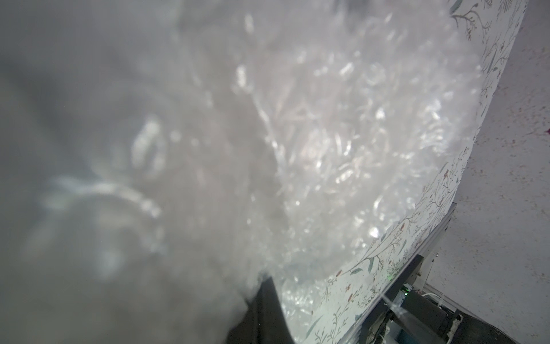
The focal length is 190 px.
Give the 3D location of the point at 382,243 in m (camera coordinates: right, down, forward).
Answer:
(0.133, 0.078, 0.216)

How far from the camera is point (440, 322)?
30.2 centimetres

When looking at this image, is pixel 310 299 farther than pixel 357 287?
No

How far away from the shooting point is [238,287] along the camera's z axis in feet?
0.27

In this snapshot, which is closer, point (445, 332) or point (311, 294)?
point (311, 294)

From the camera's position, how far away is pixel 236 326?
0.06m

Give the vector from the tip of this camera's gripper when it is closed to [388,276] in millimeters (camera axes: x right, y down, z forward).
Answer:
(190, 101, 196)

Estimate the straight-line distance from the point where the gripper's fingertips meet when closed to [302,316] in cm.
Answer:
8.6

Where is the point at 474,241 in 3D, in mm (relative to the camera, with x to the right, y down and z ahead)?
(519, 163, 472)

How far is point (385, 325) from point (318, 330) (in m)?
0.21

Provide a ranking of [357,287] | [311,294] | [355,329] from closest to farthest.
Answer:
[311,294] < [357,287] < [355,329]

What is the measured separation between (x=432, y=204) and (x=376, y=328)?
0.20 meters

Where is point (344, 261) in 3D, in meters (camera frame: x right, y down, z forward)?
(0.068, 0.072, 0.162)

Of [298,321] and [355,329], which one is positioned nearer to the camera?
[298,321]

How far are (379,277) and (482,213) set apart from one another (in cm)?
38.3

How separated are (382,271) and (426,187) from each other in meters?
0.12

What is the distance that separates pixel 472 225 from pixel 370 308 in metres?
0.39

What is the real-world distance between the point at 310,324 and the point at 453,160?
29.8 cm

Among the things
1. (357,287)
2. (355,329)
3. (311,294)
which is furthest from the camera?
(355,329)

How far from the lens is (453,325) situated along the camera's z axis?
0.30 metres

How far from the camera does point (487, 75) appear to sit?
0.713 feet

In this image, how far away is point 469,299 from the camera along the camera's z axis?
0.55 metres

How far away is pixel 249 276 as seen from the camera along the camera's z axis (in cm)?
8.4

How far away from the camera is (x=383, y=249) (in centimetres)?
23.1

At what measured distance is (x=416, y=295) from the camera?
12.99 inches
